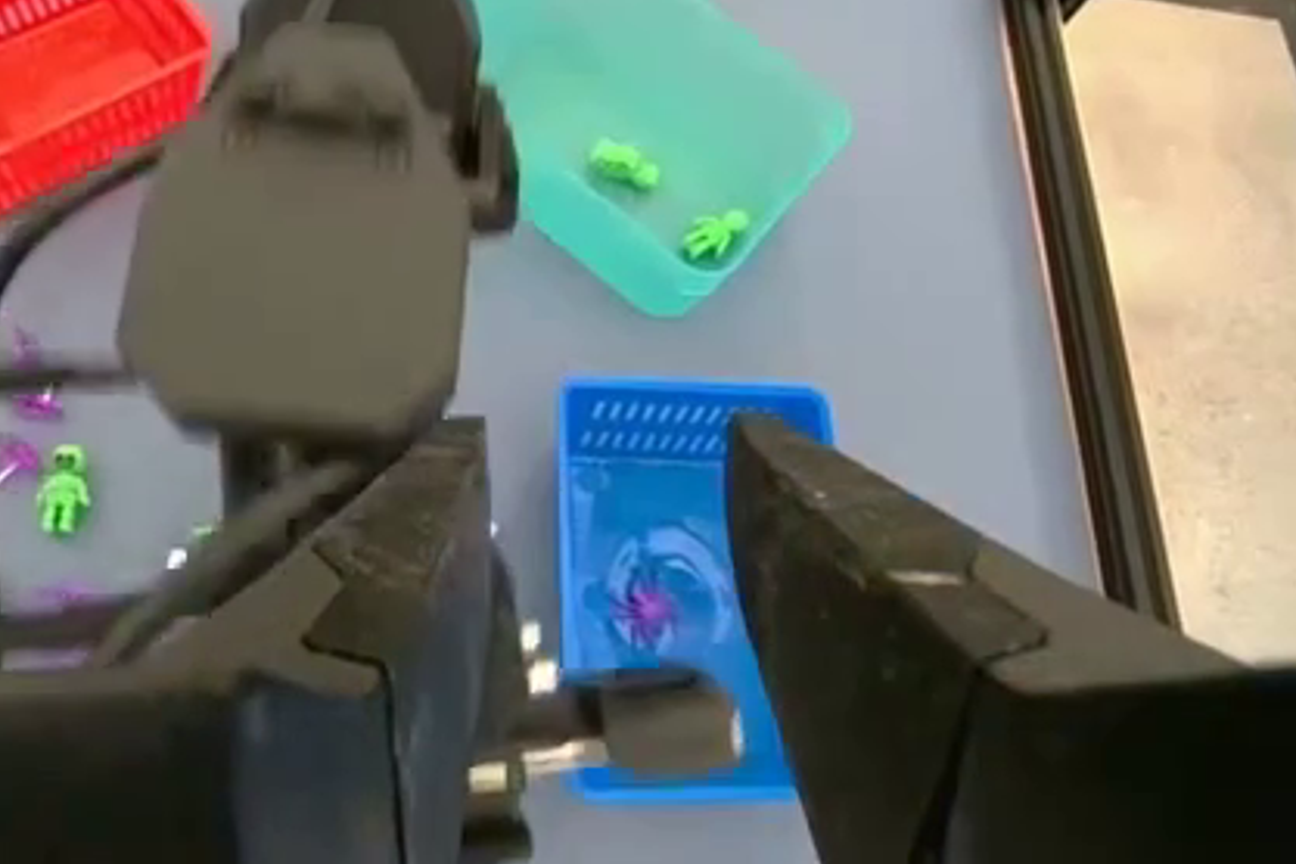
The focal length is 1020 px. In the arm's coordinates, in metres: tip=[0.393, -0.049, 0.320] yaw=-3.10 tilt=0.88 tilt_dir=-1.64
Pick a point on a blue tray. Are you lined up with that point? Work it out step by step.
Blue tray: at (682, 523)
Where the gripper would land if lowered vertically: (421, 763)
Offset right in the image: about 0.108 m
Offset up in the image: about 0.097 m
Image right, in the arm's axes = (cos(yaw), sin(yaw)) = (cos(-3.10), sin(-3.10)) = (-0.999, -0.042)
Image up, in the arm's axes = (-sin(yaw), cos(yaw)) = (0.042, -0.999)
Move = offset right * image right + offset up * image up = 0.108 * (-0.999, -0.042) + 0.097 * (0.042, -0.999) = (-0.104, -0.101) m
Goal = tip + move = (0.393, -0.049) + (-0.104, -0.101) = (0.289, -0.150) m
Length of the move = sqrt((-0.104)^2 + (-0.101)^2) = 0.145 m
Lined up (within 0.02 m)? 0.145 >= 0.02, so no
